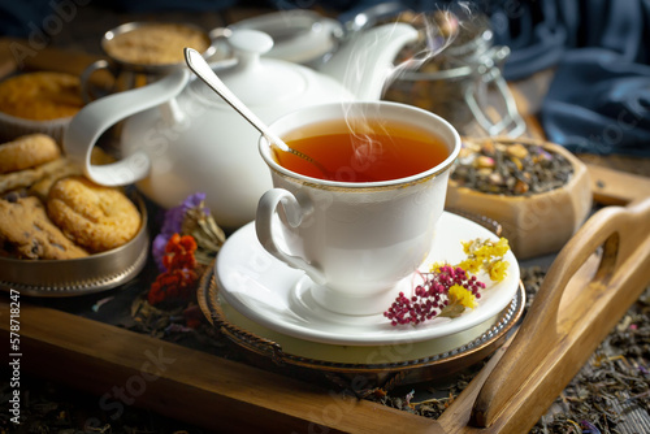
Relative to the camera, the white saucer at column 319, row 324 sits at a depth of 60 cm.
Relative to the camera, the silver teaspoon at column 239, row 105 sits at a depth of 60 cm.
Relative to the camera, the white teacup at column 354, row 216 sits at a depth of 58 cm.
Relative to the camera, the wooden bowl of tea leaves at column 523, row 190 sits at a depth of 71 cm.
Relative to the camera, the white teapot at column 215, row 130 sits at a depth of 70 cm.
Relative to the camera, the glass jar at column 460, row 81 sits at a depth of 86 cm.
